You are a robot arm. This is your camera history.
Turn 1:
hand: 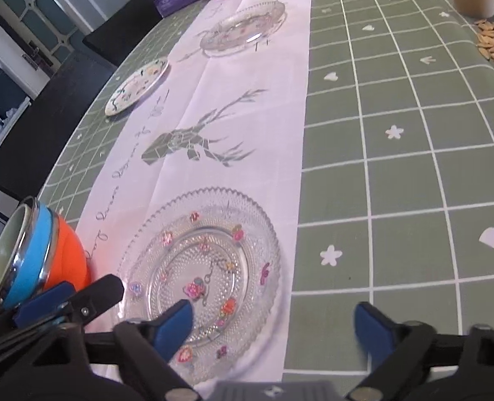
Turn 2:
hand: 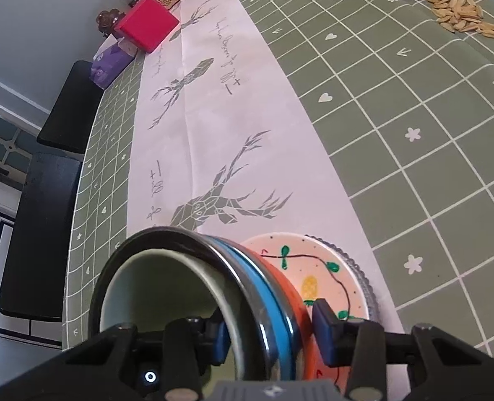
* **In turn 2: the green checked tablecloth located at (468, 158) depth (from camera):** 19.2 cm.
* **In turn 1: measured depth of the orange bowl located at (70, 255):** 25.3 cm.
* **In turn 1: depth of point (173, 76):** 47.8 cm.
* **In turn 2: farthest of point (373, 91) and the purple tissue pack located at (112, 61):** The purple tissue pack located at (112, 61).
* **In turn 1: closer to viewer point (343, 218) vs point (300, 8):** Point (343, 218).
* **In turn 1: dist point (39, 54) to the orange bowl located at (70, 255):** 210.2 cm.
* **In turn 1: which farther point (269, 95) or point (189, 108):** Point (189, 108).
